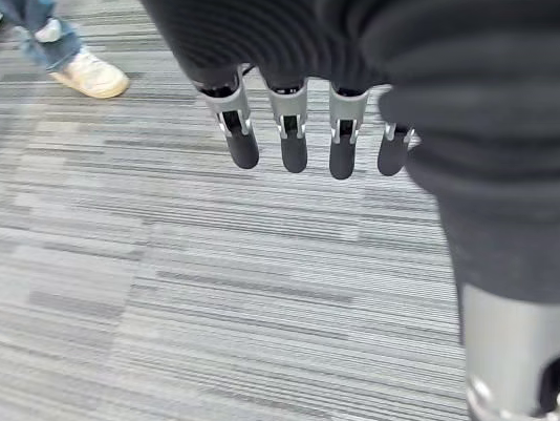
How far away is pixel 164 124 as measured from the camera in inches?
35.10

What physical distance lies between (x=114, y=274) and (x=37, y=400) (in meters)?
0.291

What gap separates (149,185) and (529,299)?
2.805ft

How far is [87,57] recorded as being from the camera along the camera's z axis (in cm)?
95.4

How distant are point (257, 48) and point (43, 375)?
88.1 centimetres

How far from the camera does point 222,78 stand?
0.108 meters

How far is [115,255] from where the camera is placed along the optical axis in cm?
77.4

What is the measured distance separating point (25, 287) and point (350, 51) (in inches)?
37.85

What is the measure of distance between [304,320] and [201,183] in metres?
0.401

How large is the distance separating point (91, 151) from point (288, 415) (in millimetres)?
796

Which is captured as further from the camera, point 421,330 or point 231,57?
point 421,330

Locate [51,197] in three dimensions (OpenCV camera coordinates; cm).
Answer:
(-56.8, -2.8, 87.8)

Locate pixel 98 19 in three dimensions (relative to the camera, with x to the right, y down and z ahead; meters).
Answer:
(-0.548, -0.575, 1.104)

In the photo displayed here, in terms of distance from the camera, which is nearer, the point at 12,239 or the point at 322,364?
the point at 322,364

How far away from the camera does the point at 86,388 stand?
0.669m

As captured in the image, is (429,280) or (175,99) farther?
(175,99)

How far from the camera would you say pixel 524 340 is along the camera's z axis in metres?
0.059

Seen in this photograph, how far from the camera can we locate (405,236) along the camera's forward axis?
2.100 ft

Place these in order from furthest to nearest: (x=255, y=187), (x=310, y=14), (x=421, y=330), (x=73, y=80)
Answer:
(x=73, y=80) > (x=255, y=187) > (x=421, y=330) > (x=310, y=14)

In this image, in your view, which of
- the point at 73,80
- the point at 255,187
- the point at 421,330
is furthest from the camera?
the point at 73,80

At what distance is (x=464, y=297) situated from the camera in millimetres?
65

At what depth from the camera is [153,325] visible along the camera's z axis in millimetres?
687

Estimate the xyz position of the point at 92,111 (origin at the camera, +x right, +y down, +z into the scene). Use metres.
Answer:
(-0.501, -0.261, 0.960)
